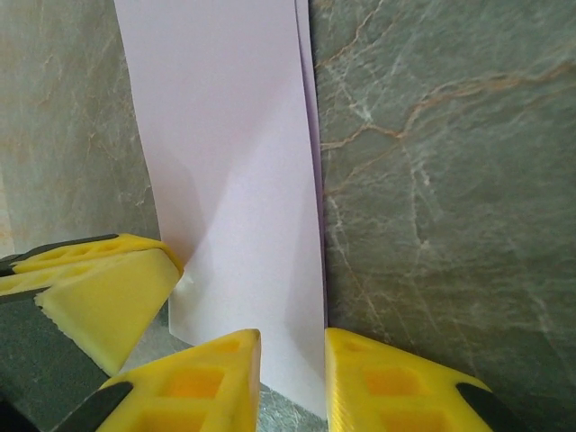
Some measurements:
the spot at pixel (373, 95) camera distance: 0.077 m
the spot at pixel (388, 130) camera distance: 0.075 m
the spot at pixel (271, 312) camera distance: 0.112 m
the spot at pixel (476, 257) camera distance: 0.066 m
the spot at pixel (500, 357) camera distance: 0.065 m
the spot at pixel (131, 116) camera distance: 0.167 m
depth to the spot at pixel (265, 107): 0.100 m
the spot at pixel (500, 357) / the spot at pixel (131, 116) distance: 0.171 m
